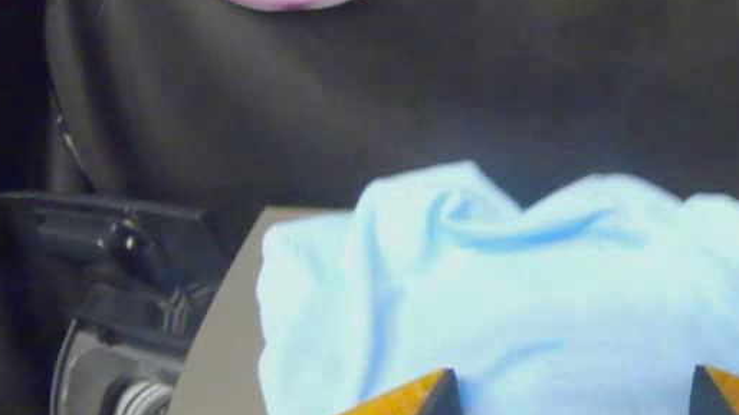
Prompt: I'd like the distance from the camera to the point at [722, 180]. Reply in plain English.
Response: It's 18.0 in away.

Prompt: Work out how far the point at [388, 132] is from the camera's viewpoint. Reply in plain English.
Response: Looks like 21.8 in.

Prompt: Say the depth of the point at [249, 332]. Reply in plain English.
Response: It's roughly 10.0 in from the lens.

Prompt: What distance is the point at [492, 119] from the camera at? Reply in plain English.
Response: The point at [492, 119] sits about 19.7 in away.

